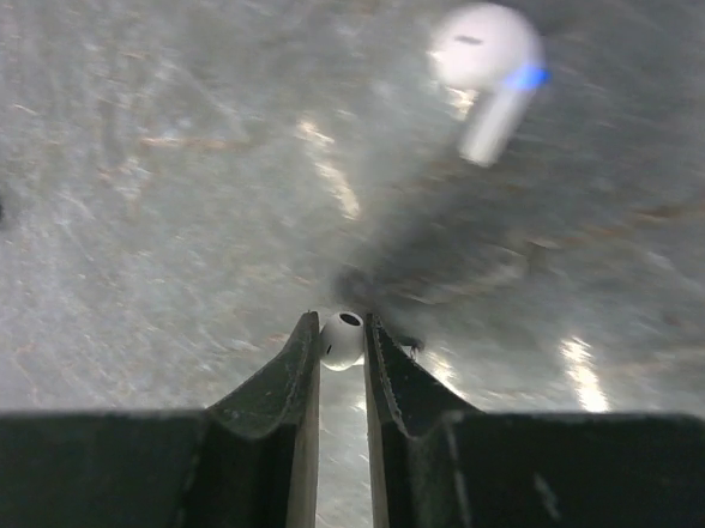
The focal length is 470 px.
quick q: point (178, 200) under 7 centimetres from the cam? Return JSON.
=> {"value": false}
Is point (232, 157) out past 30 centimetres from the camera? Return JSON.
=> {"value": false}
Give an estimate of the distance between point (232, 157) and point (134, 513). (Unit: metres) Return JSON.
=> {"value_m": 0.125}
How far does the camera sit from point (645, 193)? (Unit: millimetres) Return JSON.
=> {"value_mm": 93}
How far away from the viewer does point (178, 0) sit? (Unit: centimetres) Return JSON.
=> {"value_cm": 12.0}
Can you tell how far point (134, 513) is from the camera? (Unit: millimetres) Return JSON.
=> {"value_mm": 30}
